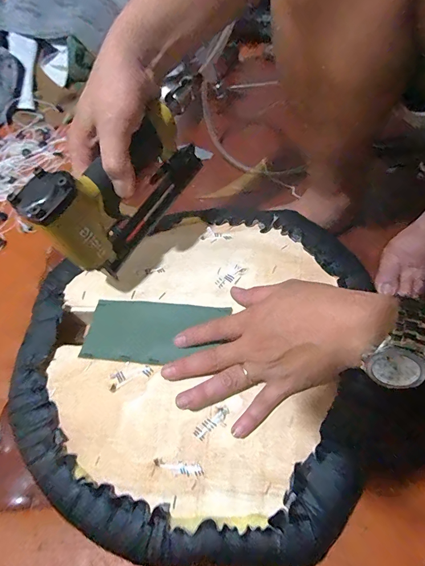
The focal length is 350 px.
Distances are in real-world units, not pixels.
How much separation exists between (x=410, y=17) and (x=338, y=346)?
0.251 m

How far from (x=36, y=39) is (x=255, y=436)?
1013 millimetres

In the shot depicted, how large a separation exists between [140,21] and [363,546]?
57.0cm

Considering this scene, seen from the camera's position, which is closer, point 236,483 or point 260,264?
point 236,483

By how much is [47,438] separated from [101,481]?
7.1cm

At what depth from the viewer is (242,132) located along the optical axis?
0.736 meters

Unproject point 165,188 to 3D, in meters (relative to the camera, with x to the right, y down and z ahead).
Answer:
(-0.055, -0.107, 0.411)

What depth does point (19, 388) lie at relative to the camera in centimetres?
36.4

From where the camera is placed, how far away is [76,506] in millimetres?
312

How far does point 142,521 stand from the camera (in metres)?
0.301

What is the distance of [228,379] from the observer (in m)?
0.316

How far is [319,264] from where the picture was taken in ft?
1.308

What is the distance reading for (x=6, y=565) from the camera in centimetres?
34.3

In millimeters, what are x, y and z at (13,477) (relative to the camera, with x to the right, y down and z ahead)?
(-237, 232, 398)

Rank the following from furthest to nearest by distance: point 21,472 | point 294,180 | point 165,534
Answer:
point 294,180, point 21,472, point 165,534

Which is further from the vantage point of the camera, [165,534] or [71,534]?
[71,534]

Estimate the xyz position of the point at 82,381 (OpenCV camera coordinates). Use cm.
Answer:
(-13.6, 10.4, 35.8)

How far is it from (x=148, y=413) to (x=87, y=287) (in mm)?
171

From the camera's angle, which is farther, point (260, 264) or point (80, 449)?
point (260, 264)

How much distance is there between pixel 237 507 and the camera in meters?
0.296

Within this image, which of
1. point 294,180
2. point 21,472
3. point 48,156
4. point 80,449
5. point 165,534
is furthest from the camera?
point 48,156

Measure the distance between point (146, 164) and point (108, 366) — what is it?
0.215 meters

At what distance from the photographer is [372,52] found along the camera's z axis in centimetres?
30.2
